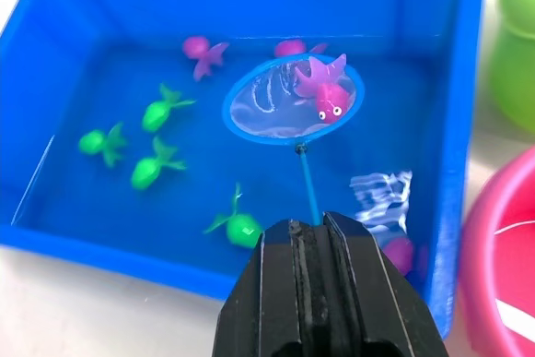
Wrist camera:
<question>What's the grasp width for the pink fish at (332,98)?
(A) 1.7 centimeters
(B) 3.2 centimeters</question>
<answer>(A) 1.7 centimeters</answer>
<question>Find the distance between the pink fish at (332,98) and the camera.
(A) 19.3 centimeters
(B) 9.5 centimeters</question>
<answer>(A) 19.3 centimeters</answer>
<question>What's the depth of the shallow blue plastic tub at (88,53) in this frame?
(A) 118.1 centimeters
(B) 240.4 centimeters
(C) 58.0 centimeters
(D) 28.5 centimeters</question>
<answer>(D) 28.5 centimeters</answer>
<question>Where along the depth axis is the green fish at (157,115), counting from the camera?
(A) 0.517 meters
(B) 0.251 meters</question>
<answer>(B) 0.251 meters</answer>
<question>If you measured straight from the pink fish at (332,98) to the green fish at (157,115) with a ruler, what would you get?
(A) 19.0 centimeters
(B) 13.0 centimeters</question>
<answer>(B) 13.0 centimeters</answer>
